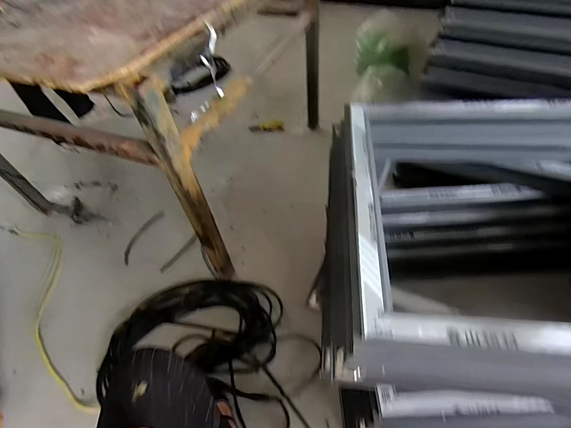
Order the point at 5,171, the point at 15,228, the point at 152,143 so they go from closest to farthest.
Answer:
1. the point at 152,143
2. the point at 5,171
3. the point at 15,228

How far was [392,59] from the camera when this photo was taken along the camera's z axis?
5.231ft

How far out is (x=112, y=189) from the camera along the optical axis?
4.739ft

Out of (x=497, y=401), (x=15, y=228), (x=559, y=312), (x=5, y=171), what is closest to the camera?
(x=497, y=401)

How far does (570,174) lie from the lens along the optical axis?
0.68 metres

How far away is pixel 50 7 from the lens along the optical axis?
84.6 centimetres

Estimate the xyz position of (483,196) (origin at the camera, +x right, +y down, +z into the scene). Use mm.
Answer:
(484, -43, 751)

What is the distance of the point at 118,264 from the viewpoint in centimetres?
116.2

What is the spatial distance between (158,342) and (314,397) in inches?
19.86

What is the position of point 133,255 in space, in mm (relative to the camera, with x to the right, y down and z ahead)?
(-585, 158, 1183)

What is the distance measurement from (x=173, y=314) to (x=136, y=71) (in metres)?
0.77

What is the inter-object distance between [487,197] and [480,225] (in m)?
0.15

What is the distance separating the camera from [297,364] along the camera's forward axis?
0.90 metres

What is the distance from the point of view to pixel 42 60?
2.006 ft

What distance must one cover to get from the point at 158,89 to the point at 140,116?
63mm

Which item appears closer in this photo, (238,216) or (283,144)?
(238,216)

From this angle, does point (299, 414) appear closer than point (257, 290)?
Yes

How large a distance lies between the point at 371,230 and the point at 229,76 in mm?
1993

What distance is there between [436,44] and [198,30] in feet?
2.29

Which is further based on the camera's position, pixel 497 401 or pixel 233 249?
pixel 233 249

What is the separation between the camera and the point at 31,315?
3.379 feet

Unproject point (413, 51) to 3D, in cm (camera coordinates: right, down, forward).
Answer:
(67.4, -85.4, 161.7)

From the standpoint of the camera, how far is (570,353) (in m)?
0.32
